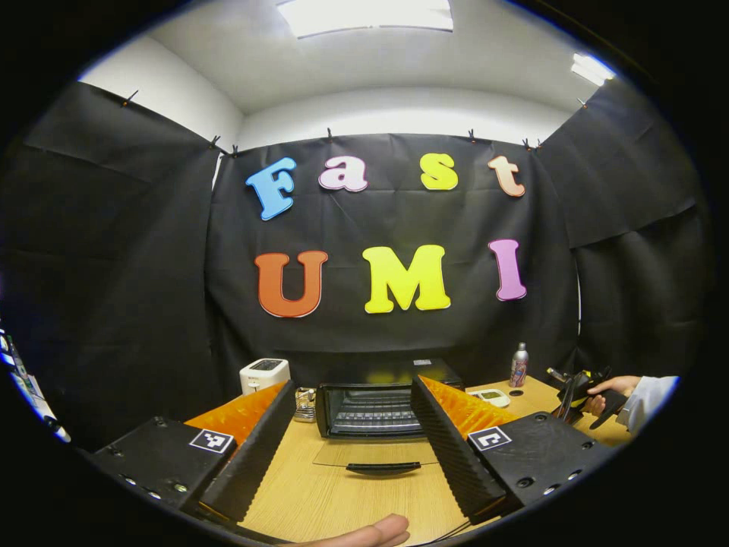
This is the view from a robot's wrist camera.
(1) Estimate the distance that separates the surface at column 353, row 387 and the surface at column 514, row 131.
1) 131.4cm
2) 258.1cm
3) 184.2cm
Solution: 3
(2) How far is the surface at column 310, row 276 from where the picture was taken?
1) 44.2cm
2) 91.8cm
Solution: 2
(3) 35cm — is the surface at column 198, row 358 closer than that to the camera?
1) Yes
2) No
Solution: 2
(4) What's the depth to the surface at column 514, row 131?
1) 158.2cm
2) 80.2cm
3) 222.2cm
4) 112.6cm
Solution: 4
(5) Check: the surface at column 407, row 118 nearer than 200cm to camera?
1) Yes
2) No
Solution: 1
(6) Which is the more distant of the surface at column 168, row 211 and the surface at column 251, row 187?
1) the surface at column 251, row 187
2) the surface at column 168, row 211
Solution: 1
(7) How far away from the viewer does the surface at column 353, row 387 sit?
1) 20.3cm
2) 97.4cm
3) 44.4cm
4) 213.4cm
Solution: 3
